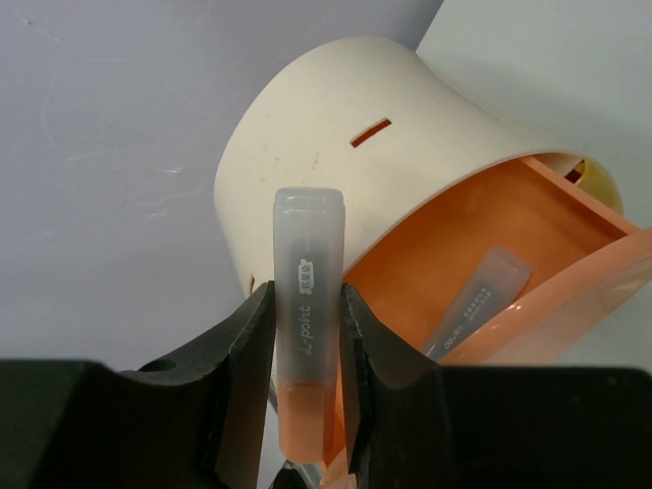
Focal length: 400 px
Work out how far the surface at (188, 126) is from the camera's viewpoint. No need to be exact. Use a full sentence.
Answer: The distance from the camera to the surface at (188, 126) is 17 inches.
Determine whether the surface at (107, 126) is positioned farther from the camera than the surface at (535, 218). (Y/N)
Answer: Y.
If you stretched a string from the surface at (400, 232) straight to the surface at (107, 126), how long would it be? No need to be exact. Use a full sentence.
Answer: The 3D distance between the surface at (400, 232) and the surface at (107, 126) comes to 13 inches.
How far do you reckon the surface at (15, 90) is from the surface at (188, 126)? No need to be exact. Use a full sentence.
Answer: The distance separating the surface at (15, 90) and the surface at (188, 126) is roughly 6 inches.
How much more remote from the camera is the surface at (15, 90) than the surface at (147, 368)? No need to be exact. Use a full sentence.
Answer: The additional distance from the camera to the surface at (15, 90), beyond the surface at (147, 368), is 11 inches.
